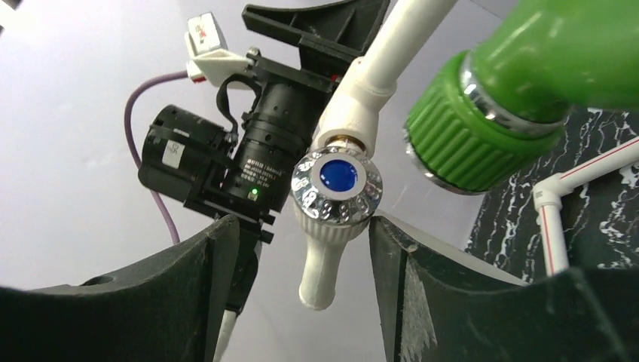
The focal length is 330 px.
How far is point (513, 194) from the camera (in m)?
0.587
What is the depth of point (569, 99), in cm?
7.1
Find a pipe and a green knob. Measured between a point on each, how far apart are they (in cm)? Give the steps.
Pipe: pixel (555, 62), depth ≈ 6.9 cm
Green knob: pixel (471, 152), depth ≈ 8.7 cm
Difference in the image plane ≈ 2.0 cm
Depth difference = 8.7 - 6.9 = 1.8 cm
Distance = √(difference in the image plane² + depth difference²) = √(2.0² + 1.8²) = 2.7 cm
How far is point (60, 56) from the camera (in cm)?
59.8
